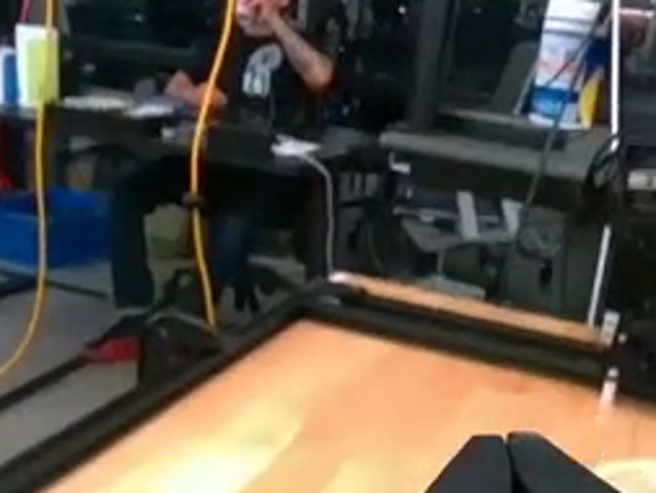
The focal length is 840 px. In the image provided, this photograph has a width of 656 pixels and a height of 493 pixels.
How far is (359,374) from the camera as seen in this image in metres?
0.724

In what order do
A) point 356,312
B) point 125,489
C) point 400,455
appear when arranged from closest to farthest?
point 125,489, point 400,455, point 356,312

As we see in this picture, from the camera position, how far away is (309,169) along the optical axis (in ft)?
6.699

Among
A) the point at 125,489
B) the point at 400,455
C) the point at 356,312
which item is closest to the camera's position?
the point at 125,489

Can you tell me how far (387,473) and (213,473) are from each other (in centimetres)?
11.7

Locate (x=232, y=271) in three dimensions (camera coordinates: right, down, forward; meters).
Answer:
(-0.281, 0.079, 2.562)

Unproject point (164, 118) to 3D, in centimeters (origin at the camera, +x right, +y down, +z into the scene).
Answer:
(-41.0, -32.2, 223.6)

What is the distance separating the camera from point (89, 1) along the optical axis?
151.46 inches

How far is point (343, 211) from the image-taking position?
2.227 meters

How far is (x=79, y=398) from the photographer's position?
7.882 feet

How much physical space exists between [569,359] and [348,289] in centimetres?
24.4

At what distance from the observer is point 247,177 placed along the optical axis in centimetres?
243.6

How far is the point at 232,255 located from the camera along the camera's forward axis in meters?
2.521

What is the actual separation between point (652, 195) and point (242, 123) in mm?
1652

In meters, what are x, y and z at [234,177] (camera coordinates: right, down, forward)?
(-0.251, -0.185, 2.389)

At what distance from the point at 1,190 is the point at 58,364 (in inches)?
52.24

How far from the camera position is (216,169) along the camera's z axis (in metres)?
2.323

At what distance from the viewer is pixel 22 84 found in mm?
2383

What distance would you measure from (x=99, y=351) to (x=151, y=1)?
69.26 inches

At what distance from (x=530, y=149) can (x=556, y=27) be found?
360 millimetres

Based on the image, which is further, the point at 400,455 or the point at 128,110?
the point at 128,110

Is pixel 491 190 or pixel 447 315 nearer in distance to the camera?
pixel 447 315

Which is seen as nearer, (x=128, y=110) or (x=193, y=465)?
(x=193, y=465)
